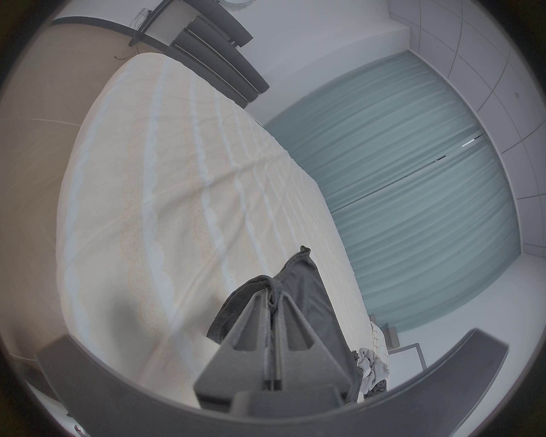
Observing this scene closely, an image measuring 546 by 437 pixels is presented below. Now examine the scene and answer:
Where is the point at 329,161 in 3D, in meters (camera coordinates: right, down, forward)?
(0.657, -0.661, 1.573)

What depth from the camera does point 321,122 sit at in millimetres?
1612

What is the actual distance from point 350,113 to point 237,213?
202.6 centimetres

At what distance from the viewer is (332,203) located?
5.113 feet

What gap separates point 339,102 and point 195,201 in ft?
7.216

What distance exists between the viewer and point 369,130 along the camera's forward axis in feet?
4.388

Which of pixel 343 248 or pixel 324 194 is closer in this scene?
pixel 343 248

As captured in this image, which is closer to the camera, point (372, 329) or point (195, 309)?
point (195, 309)

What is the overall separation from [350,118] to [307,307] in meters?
2.009

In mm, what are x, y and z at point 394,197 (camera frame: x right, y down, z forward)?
(1246, -213, 1238)

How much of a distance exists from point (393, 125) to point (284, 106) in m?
1.457

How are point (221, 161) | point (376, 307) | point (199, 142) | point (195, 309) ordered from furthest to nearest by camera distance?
point (376, 307) → point (221, 161) → point (199, 142) → point (195, 309)

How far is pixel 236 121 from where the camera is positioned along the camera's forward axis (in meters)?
0.358

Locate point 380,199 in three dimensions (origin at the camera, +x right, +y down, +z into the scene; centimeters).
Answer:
(111.4, -20.0, 131.1)

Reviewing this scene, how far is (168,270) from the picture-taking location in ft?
0.362

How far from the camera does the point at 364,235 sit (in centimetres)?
138.4

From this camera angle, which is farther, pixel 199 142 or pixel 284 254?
pixel 284 254

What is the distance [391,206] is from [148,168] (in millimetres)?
1760

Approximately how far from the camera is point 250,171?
309 mm

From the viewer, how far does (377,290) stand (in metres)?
1.286

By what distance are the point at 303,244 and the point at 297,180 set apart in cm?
38.5

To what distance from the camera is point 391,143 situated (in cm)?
122.2

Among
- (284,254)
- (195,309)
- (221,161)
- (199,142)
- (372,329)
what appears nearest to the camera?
(195,309)
